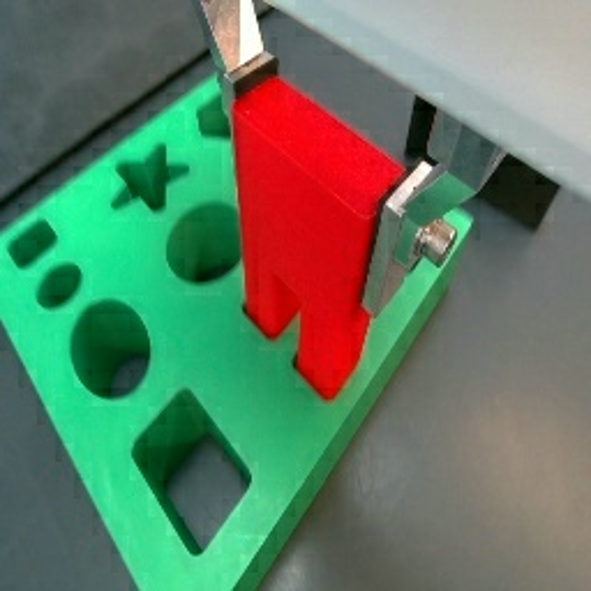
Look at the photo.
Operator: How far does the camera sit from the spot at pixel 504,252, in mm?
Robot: ~275 millimeters
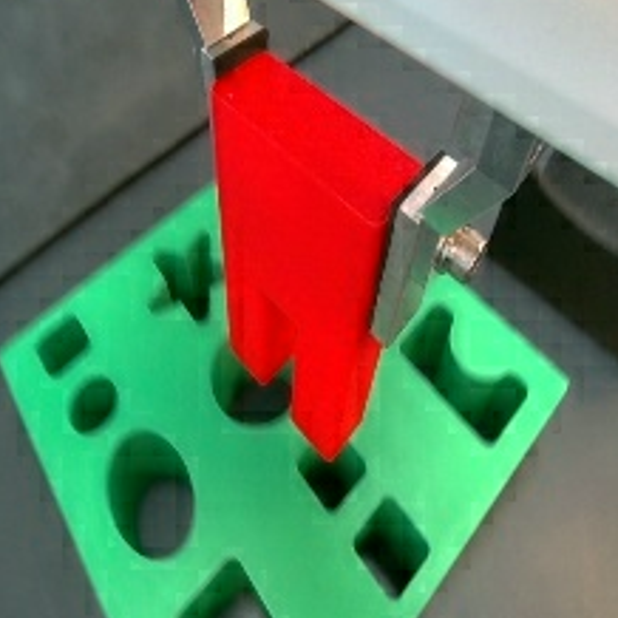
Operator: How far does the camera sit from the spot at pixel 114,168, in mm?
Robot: ~377 millimeters
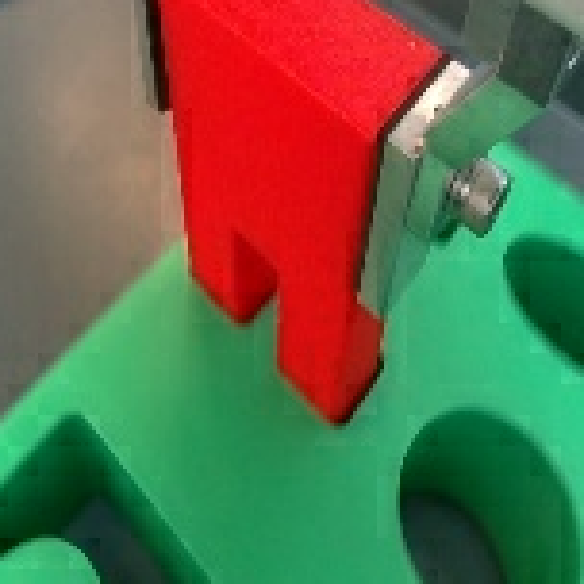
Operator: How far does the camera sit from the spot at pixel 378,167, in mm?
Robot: ~116 millimeters
